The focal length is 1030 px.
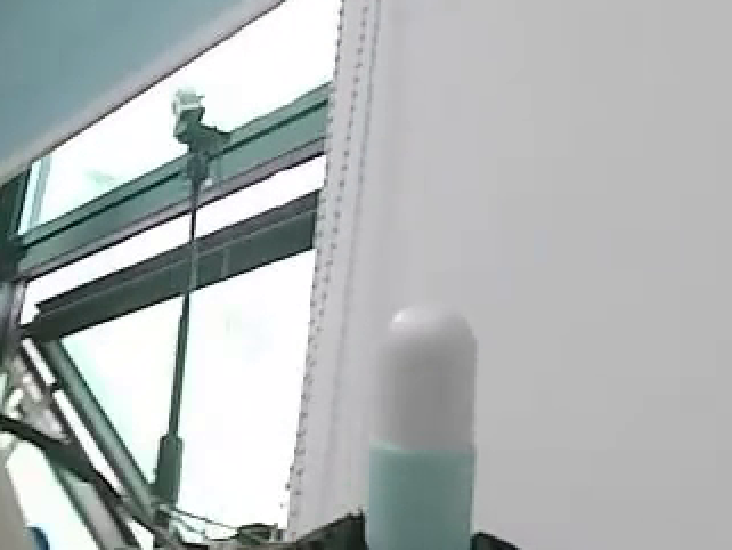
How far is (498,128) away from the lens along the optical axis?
691 mm

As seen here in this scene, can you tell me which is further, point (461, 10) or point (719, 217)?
point (461, 10)

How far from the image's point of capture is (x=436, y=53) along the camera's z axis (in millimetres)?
754

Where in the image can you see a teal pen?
(425, 409)

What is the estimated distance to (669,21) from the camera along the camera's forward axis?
2.021ft

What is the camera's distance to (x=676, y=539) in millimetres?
503

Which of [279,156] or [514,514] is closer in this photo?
[514,514]

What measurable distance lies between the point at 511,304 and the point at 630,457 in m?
0.136

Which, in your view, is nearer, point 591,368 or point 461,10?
point 591,368

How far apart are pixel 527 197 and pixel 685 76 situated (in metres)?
0.122

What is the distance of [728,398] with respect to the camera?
1.671ft

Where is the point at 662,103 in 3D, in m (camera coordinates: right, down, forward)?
(0.175, -0.101, 0.600)

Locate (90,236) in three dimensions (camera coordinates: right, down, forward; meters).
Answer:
(-0.353, -0.048, 1.388)

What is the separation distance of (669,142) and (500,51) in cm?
16.7

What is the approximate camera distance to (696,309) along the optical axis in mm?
540

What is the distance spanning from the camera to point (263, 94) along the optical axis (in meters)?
1.182

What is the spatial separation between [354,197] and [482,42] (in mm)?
147

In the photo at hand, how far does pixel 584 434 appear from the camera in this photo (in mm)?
566
